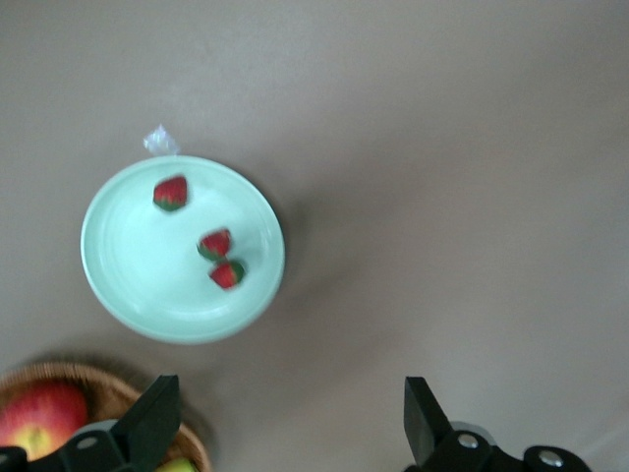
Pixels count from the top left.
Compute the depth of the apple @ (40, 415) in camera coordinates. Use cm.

around 37.1 cm

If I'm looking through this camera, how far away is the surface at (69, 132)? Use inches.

around 14.1 in

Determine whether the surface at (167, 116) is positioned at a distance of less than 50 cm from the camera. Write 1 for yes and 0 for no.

1

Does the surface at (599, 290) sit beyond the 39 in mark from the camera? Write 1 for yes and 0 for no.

0

